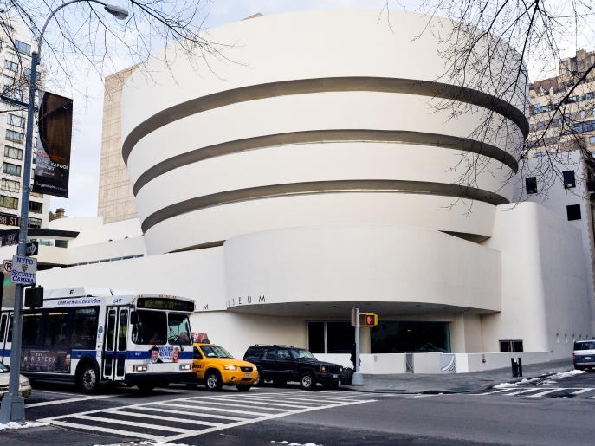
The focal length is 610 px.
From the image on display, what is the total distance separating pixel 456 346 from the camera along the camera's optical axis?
42.6 m

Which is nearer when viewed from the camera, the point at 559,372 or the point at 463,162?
the point at 559,372

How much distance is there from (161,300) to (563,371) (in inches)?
923

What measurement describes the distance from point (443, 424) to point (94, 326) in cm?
1206

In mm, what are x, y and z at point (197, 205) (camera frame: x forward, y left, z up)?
(43973, 7216, 1256)

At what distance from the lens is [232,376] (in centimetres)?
2147

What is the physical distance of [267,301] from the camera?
3683 cm

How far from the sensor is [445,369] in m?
33.6

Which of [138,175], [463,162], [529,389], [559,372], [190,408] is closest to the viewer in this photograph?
[190,408]

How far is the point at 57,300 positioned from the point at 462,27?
17558 mm

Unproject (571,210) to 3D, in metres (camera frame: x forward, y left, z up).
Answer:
(56.35, -25.04, 1.19)

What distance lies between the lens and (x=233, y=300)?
39027 millimetres

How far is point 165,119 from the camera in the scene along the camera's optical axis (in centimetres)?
4428

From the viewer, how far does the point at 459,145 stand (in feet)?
133

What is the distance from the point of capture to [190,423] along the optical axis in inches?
513

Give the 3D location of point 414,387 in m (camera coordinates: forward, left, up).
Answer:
(25.81, -4.92, -6.93)

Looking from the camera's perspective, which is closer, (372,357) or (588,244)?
(372,357)

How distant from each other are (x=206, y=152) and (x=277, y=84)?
713 cm

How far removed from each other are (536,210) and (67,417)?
126 feet

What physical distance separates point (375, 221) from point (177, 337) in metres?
21.3

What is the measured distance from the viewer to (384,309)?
39118mm

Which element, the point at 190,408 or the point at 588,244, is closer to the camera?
the point at 190,408

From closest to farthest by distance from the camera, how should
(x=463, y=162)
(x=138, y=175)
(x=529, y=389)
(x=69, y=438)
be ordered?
(x=69, y=438) < (x=529, y=389) < (x=463, y=162) < (x=138, y=175)
